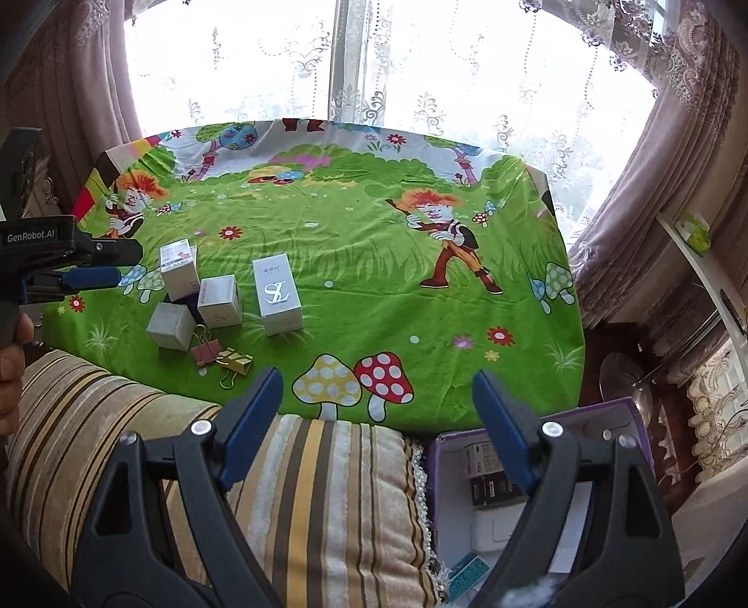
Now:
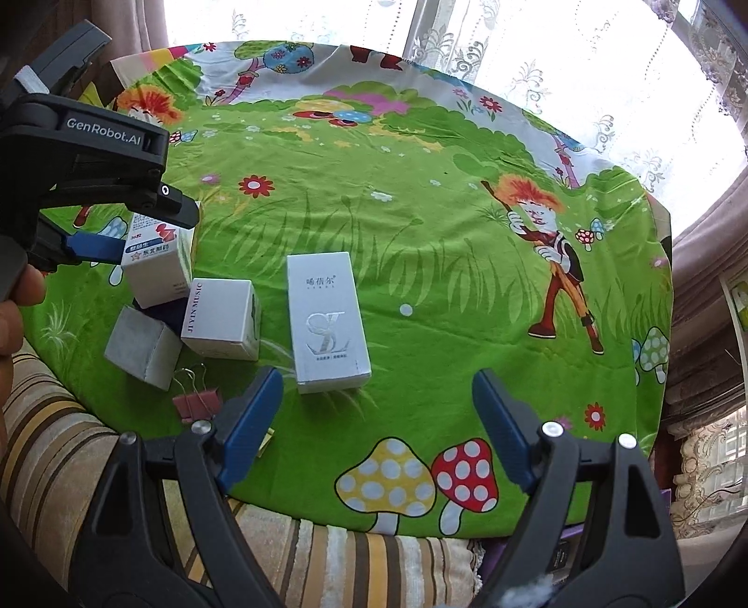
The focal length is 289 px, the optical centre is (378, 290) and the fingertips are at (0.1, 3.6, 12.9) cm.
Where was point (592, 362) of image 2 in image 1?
[488, 299]
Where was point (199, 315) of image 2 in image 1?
[206, 296]
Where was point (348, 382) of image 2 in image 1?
[291, 319]
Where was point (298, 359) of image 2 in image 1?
[263, 312]
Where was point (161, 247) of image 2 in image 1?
[183, 261]
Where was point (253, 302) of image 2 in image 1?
[236, 288]
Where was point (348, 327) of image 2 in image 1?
[288, 288]
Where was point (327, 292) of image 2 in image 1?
[275, 273]
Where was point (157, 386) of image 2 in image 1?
[181, 344]
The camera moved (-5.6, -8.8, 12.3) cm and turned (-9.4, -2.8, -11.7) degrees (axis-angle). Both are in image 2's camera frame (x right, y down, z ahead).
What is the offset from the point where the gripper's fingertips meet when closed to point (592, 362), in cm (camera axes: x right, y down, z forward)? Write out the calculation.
Same point in image 1: (488, 299)
Lens distortion: too large to triangulate
Depth by eye ≈ 22.7 cm
Right of the camera ≈ 21.7 cm
Down from the camera ≈ 7.3 cm
From the fingertips = (right, down, depth) − fingertips = (21.7, 7.3, 22.7) − (0.1, 3.6, 12.9) = (21.6, 3.7, 9.8) cm
Is that point where the fingertips would close? no
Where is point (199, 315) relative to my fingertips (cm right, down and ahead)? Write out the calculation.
Same point in image 1: (206, 296)
Lens distortion: too large to triangulate
Depth by eye ≈ 14.3 cm
Right of the camera ≈ -10.4 cm
Down from the camera ≈ 1.5 cm
From the fingertips = (right, down, depth) − fingertips = (-10.4, 1.5, 14.3) − (0.1, 3.6, 12.9) = (-10.5, -2.1, 1.4) cm
Is that point where the fingertips would close? no
